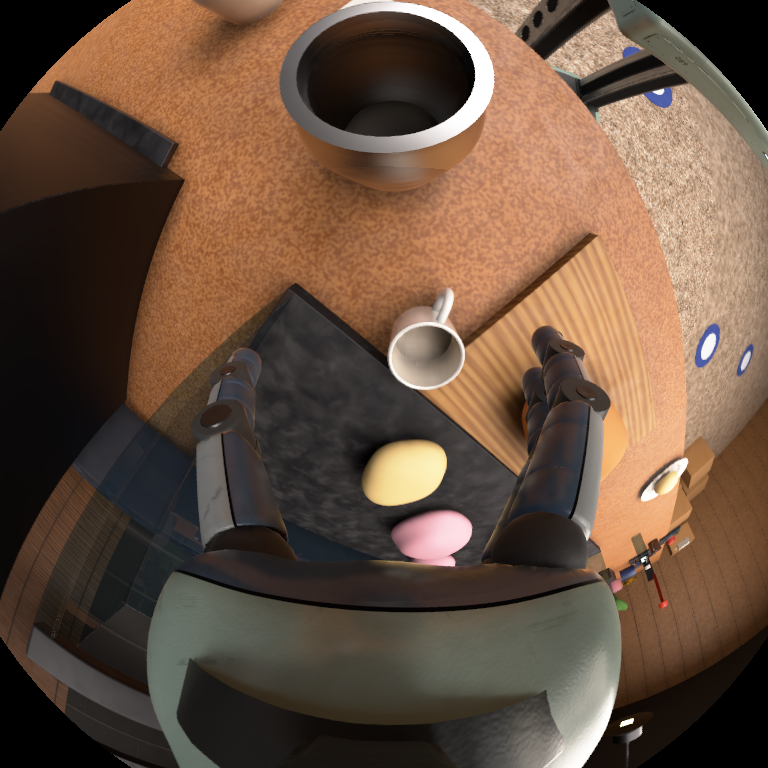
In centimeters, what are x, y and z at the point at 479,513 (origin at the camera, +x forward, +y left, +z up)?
(58.1, -22.6, -30.7)

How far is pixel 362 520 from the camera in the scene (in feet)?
2.025

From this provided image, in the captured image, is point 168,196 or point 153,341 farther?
point 153,341

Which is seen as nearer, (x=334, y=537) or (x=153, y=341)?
(x=153, y=341)

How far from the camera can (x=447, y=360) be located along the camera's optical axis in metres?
0.359

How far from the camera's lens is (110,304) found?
0.263m

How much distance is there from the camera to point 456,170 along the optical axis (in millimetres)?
245

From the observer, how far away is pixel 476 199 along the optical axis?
0.863ft

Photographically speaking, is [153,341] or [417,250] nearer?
[417,250]

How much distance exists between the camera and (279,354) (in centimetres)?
36.5

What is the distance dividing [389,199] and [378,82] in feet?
0.472

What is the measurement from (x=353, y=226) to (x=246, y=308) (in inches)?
7.57

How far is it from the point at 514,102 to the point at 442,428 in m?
0.479

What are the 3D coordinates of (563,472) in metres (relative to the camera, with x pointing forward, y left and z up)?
(0.045, -0.036, -0.018)

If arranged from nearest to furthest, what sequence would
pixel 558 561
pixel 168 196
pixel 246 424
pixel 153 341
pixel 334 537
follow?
pixel 558 561 → pixel 246 424 → pixel 168 196 → pixel 153 341 → pixel 334 537

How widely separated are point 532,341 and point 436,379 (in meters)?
0.232

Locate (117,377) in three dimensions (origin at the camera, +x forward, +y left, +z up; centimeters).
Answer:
(39.7, 56.9, 1.4)

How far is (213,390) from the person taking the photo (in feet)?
0.316

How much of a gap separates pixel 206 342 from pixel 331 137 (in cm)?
39.9

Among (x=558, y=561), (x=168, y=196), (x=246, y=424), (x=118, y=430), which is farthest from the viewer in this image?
(x=118, y=430)

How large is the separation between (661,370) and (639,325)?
0.514 ft

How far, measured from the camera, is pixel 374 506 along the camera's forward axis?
1.880 feet

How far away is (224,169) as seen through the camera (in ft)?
0.791
